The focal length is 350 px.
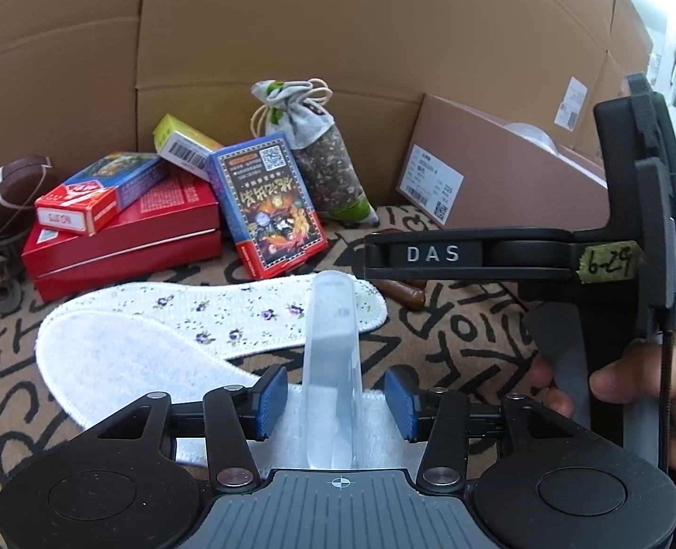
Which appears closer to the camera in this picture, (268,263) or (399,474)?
(399,474)

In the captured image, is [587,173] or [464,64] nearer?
[587,173]

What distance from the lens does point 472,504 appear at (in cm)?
5.1

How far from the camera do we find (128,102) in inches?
8.62

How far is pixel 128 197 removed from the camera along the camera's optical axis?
197 millimetres

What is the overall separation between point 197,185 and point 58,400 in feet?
0.547

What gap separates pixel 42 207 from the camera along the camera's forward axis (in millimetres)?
162

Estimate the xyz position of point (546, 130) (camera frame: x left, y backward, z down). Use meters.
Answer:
(-0.331, -0.454, -0.233)

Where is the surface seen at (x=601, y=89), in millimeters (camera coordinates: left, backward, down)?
(-495, -451, -357)

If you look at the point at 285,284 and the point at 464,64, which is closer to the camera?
the point at 285,284

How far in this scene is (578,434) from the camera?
63mm

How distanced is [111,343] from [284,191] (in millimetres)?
150

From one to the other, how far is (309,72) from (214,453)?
0.978 feet

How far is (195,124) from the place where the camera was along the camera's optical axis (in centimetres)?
25.7

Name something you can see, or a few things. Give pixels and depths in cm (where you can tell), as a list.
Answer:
- clear plastic tube [332,362]
- blue card box [272,207]: 23.1 cm
- yellow box [183,144]: 20.6 cm
- white floral insole [174,334]: 17.7 cm
- brown pouch [0,198]
- herb sachet [324,160]: 25.1 cm

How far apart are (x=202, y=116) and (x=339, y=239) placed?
0.512 feet

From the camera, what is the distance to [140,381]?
147 millimetres

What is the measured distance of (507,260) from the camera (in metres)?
0.121
